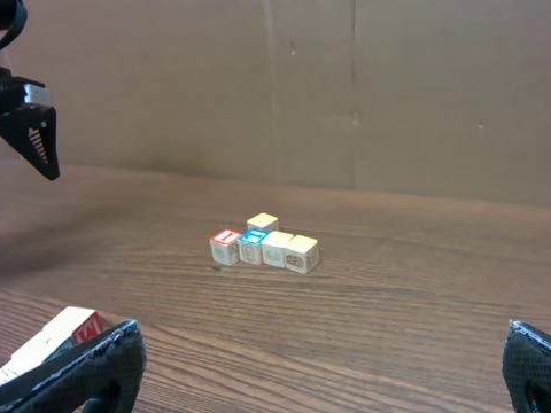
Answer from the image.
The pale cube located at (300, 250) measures 3.9cm across.
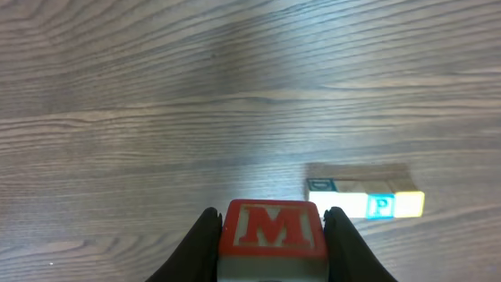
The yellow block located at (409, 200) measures 3.1cm across.
